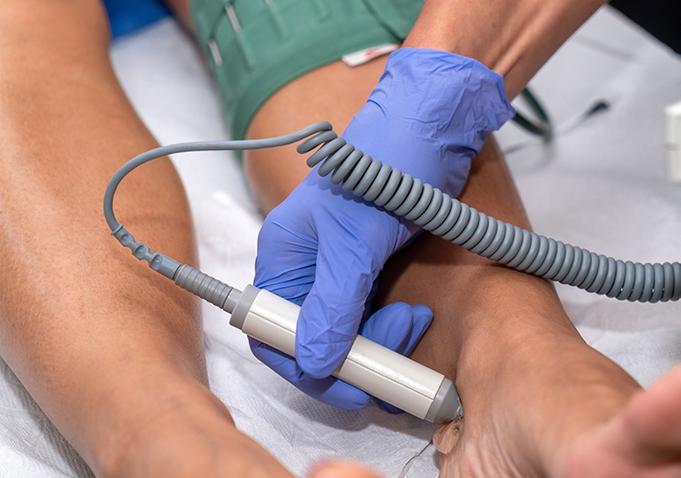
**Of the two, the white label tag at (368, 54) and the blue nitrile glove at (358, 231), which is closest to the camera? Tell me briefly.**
The blue nitrile glove, by the look of it.

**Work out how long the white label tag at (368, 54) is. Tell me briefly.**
Probably 3.5 cm.

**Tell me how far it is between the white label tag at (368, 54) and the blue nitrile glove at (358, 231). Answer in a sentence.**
The distance is about 16.7 cm.

